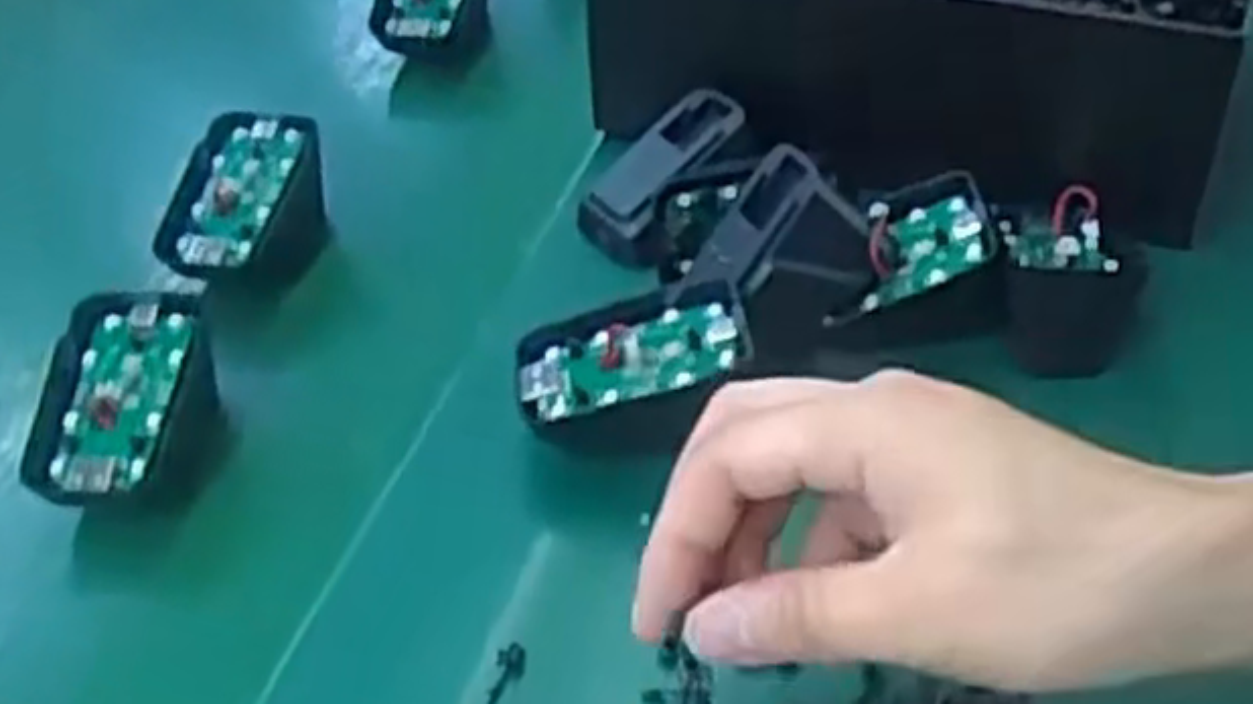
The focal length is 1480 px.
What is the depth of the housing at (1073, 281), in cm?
48.5
